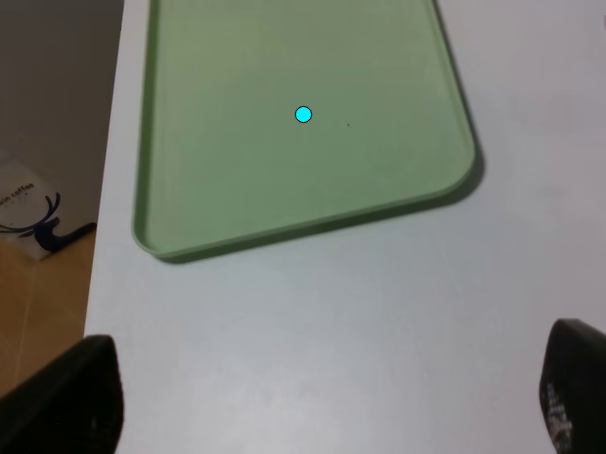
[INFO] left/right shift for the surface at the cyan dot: left: 4 mm
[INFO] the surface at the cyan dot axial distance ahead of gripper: 246 mm
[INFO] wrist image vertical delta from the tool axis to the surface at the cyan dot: up: 3 mm
